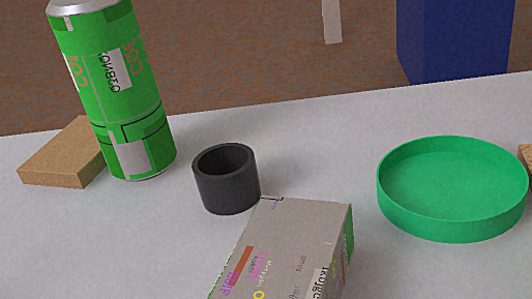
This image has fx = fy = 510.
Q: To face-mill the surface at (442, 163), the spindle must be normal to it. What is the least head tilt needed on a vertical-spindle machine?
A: 0 degrees.
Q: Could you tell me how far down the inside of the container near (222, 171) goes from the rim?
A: 2.3cm.
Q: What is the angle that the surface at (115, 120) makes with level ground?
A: 90 degrees.
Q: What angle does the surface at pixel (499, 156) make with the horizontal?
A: 89 degrees.
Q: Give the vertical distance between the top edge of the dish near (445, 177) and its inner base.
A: 1.2cm.
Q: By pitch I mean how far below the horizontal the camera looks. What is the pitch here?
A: 32 degrees.
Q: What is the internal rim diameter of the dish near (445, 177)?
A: 8.5cm.
